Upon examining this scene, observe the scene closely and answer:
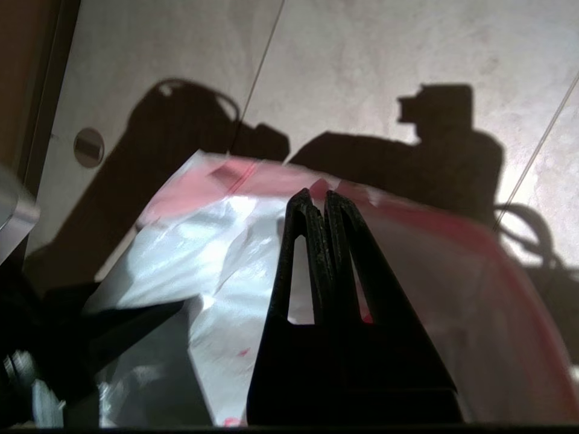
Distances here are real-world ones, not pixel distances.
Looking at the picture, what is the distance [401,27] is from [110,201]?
0.444 m

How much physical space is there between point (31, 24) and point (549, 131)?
667 mm

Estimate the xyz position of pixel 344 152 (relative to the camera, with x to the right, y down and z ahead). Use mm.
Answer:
(60, -72, 429)

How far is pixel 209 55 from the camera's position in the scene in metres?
0.479

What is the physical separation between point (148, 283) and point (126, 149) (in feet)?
1.203

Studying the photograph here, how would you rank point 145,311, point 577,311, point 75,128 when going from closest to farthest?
point 145,311
point 577,311
point 75,128

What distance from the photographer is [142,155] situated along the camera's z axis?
531 millimetres

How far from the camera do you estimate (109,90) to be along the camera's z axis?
0.541m

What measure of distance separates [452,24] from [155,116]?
37.1cm

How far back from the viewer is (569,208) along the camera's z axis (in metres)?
0.355

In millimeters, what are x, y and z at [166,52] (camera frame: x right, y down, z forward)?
(-161, -213, 501)

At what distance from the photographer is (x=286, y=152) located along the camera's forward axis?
1.491 feet

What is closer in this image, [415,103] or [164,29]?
[415,103]

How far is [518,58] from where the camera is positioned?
1.178ft

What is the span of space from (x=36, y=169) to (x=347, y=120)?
1.726ft

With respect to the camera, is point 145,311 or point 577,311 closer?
point 145,311

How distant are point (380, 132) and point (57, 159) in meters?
0.492

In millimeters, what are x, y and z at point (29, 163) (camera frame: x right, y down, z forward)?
(-421, -88, 624)

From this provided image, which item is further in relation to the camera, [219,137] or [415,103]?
[219,137]

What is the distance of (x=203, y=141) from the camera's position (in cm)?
49.4

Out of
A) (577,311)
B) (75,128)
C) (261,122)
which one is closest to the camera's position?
(577,311)

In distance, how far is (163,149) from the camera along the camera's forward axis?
1.697ft

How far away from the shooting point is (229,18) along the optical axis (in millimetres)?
466
